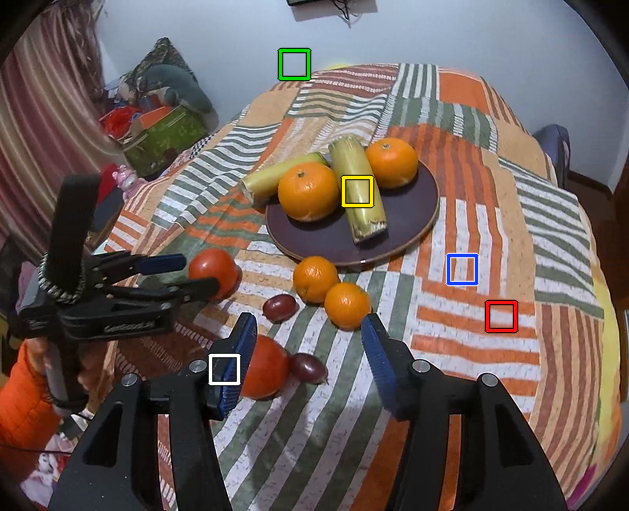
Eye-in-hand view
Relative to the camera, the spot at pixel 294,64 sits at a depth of 986 millimeters.
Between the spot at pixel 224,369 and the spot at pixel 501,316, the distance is 199 millimeters.
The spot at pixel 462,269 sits 177 millimeters from the camera.
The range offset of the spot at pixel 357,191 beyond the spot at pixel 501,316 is 60 millimeters.
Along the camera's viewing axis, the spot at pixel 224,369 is 74 millimeters out.
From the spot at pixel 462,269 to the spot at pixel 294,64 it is 1344 millimeters.
